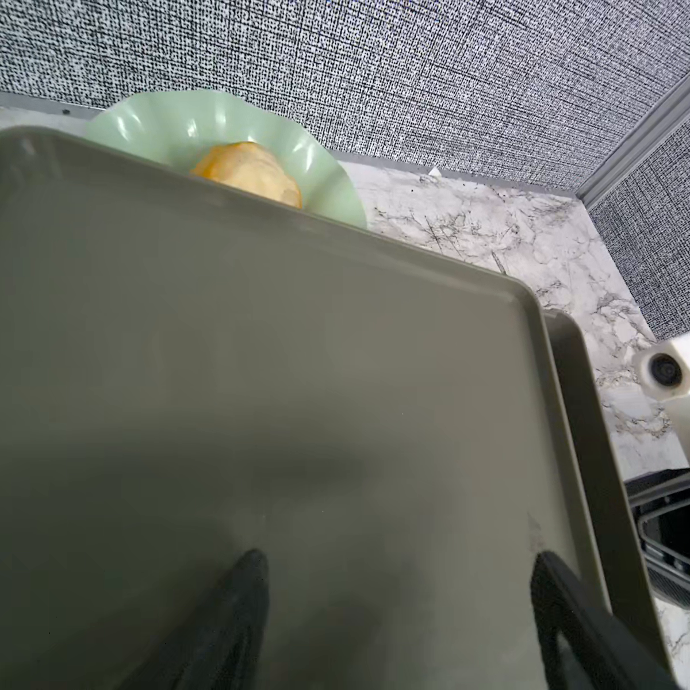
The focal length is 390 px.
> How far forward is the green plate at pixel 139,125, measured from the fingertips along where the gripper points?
The green plate at pixel 139,125 is 11.6 in ahead.
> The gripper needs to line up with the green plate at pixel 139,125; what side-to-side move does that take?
8.0 in left or so.
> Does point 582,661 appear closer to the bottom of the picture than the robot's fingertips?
Yes.
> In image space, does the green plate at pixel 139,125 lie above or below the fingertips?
In the picture, the green plate at pixel 139,125 is above the fingertips.
